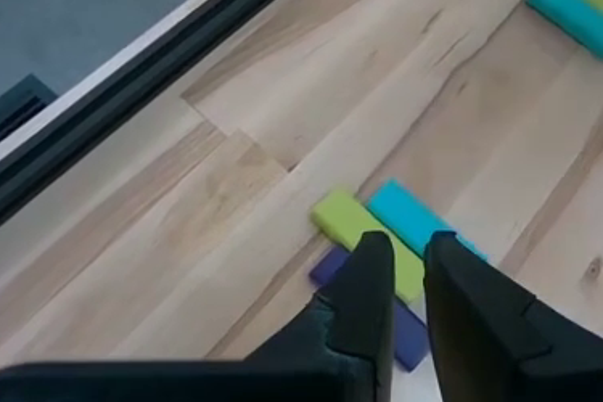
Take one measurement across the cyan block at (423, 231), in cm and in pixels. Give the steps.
Real size ≈ 2.6 cm
Edge pixels: (410, 248), (438, 215)
Size in pixels = √((438 − 410)² + (248 − 215)²) = 43 px
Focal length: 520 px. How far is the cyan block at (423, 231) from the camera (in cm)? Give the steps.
Distance from the camera = focal length × real size / size in pixels = 520 × 2.6 / 43 = 31.4 cm
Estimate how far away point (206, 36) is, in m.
0.333
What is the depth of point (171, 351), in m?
0.278
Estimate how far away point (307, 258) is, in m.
0.304
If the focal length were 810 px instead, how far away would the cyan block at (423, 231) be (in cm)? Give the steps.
Distance from the camera = focal length × real size / size in pixels = 810 × 2.6 / 43 = 49.0 cm
